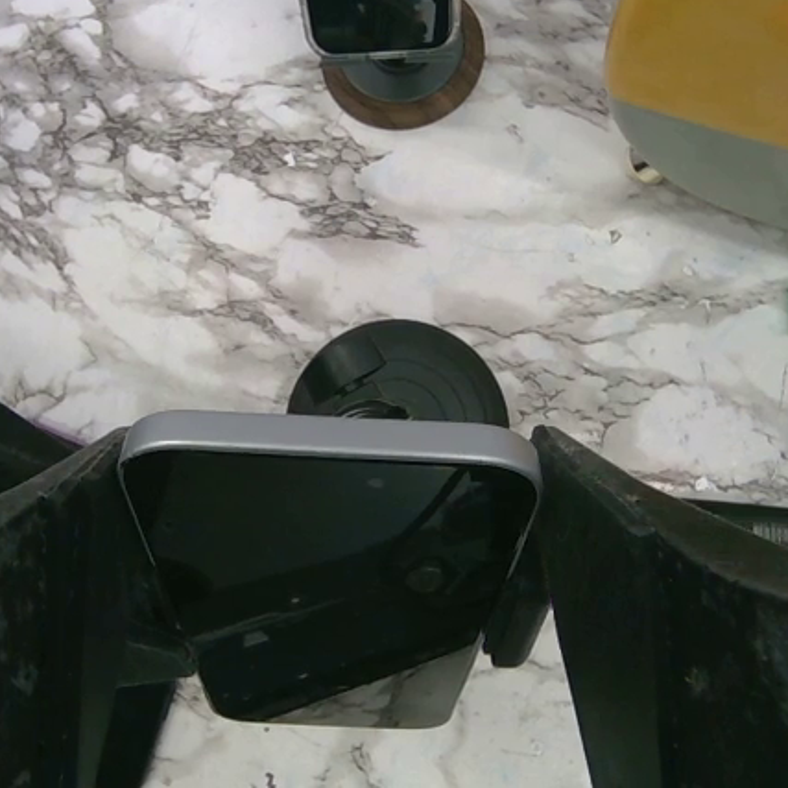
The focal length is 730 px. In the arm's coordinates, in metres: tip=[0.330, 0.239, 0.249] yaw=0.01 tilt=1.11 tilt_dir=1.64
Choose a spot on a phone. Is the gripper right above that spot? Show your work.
Phone: at (334, 556)
Going straight down, the gripper lands at: (338, 445)
Offset right in the image ≈ 0.000 m
Offset up in the image ≈ -0.022 m
Image right, in the arm's axes = (cos(yaw), sin(yaw)) = (cos(0.01), sin(0.01)) = (1.000, 0.010)
Image up, in the arm's axes = (-sin(yaw), cos(yaw)) = (-0.010, 1.000)
Move = offset right · image right + offset up · image up = 0.000 · (1.000, 0.010) + (-0.022) · (-0.010, 1.000) = (0.000, -0.022) m
New position = tip + move = (0.330, 0.239) + (0.000, -0.022) = (0.330, 0.217) m
Length of the move = √(0.000² + (-0.022)²) = 0.022 m
Lined up (within 0.02 m)? 0.022 ≥ 0.02, so no
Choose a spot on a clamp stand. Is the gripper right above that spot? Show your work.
Clamp stand: at (392, 95)
Going straight down, the gripper lands at: (338, 445)
Offset right in the image ≈ -0.006 m (as if seen from straight overhead; perspective puts the point's pixel right of the landing spot)
Offset up in the image ≈ 0.220 m
Image right, in the arm's axes = (cos(yaw), sin(yaw)) = (cos(0.01), sin(0.01)) = (1.000, 0.010)
Image up, in the arm's axes = (-sin(yaw), cos(yaw)) = (-0.010, 1.000)
Move = offset right · image right + offset up · image up = -0.006 · (1.000, 0.010) + 0.220 · (-0.010, 1.000) = (-0.008, 0.220) m
New position = tip + move = (0.330, 0.239) + (-0.008, 0.220) = (0.322, 0.459) m
Length of the move = √((-0.008)² + 0.220²) = 0.220 m
Lined up (within 0.02 m)? 0.220 ≥ 0.02, so no
